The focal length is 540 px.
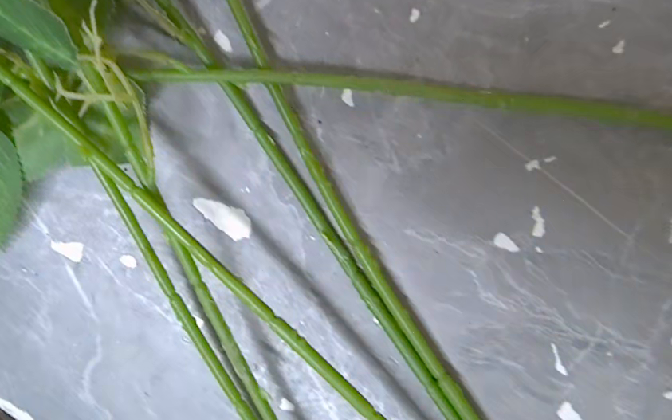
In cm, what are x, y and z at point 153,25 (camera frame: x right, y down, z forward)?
(-7.5, -7.0, 20.6)

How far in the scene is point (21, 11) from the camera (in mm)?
149

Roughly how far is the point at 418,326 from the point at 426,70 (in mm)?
94

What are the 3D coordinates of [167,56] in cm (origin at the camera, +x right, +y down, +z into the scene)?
(-6.7, -5.7, 20.3)

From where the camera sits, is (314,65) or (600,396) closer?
(314,65)

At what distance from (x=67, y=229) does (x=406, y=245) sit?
0.143m

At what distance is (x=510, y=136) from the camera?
21.7cm

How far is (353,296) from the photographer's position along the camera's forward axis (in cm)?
22.6

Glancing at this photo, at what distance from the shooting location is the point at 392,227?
0.222m

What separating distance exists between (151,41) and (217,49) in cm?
2.8

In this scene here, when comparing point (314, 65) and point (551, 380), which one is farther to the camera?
point (551, 380)

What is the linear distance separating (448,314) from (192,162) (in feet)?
0.383

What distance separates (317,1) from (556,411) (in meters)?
0.176

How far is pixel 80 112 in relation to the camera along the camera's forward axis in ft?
0.586

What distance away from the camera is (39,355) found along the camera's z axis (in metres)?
0.227

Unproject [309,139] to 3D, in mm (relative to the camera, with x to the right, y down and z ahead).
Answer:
(-12, -27, 216)

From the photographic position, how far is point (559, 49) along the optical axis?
0.213m

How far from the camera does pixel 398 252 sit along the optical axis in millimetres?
223

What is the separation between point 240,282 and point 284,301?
2.2cm

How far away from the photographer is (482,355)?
230 mm
